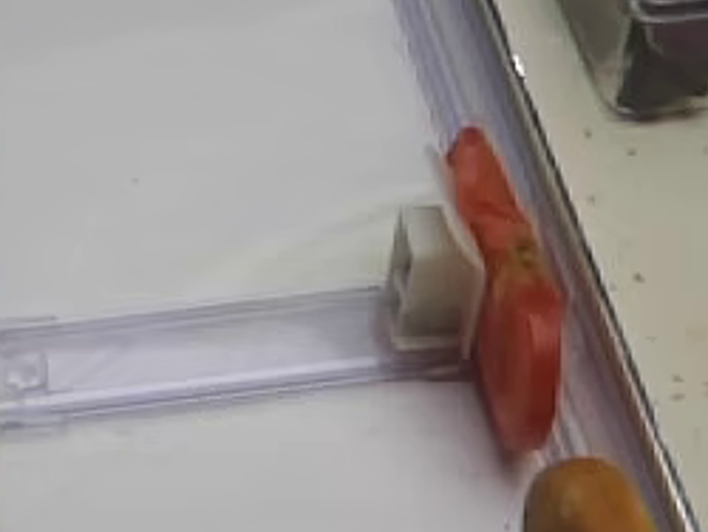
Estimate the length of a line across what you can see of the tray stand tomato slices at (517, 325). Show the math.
Physical size ≈ 8.6 cm
Endpoints: (492, 143), (535, 451)
Size in the image = √((535 - 492)² + (451 - 143)²) = 311 px
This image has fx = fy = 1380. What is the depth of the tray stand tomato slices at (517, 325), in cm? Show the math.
Depth = focal length · physical size / size in the image = 1380 · 8.6 / 311 = 38.2 cm
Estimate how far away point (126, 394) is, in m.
0.40
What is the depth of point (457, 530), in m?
0.38
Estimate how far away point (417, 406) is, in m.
0.40
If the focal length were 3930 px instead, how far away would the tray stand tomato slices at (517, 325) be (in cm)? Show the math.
Depth = focal length · physical size / size in the image = 3930 · 8.6 / 311 = 108.7 cm
